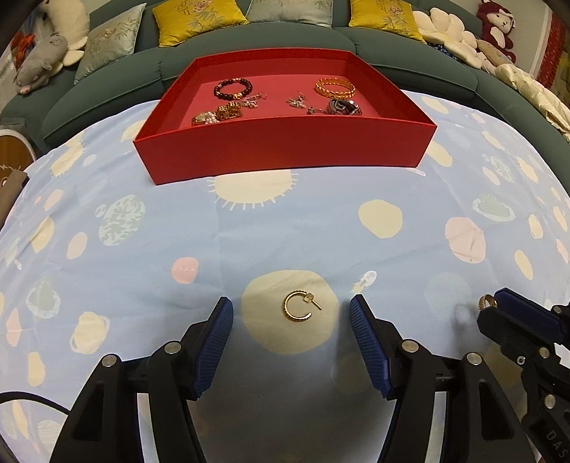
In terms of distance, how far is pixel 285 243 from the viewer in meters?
0.146

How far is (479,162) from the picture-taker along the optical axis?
0.681 ft

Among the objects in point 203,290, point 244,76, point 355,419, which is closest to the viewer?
point 355,419

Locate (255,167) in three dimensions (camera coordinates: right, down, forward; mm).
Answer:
(-23, -51, 179)

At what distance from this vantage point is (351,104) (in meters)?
0.217

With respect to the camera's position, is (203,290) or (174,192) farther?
(174,192)

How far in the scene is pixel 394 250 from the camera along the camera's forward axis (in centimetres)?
14.3

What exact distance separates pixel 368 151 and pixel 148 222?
0.181 meters

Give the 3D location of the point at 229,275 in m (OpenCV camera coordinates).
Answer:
(-0.033, 0.026, 0.135)

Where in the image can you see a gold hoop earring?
(299, 305)

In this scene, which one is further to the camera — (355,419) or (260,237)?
(260,237)

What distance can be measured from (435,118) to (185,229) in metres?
0.345

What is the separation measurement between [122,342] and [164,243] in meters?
0.074

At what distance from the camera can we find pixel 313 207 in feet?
0.531

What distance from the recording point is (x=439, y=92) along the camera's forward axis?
0.734 m

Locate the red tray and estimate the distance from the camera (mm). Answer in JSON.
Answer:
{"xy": [284, 145], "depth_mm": 162}

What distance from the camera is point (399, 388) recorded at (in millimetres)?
57

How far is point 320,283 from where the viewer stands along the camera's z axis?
0.433 feet
